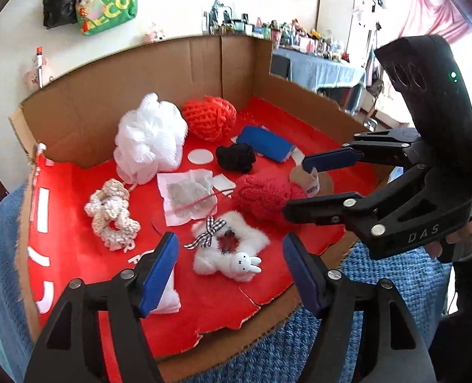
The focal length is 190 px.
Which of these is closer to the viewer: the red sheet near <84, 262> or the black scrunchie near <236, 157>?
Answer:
the red sheet
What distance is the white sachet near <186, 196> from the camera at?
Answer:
approx. 0.178 m
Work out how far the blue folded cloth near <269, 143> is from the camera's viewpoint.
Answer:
approx. 0.243 m
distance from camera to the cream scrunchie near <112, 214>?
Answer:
approx. 0.138 m
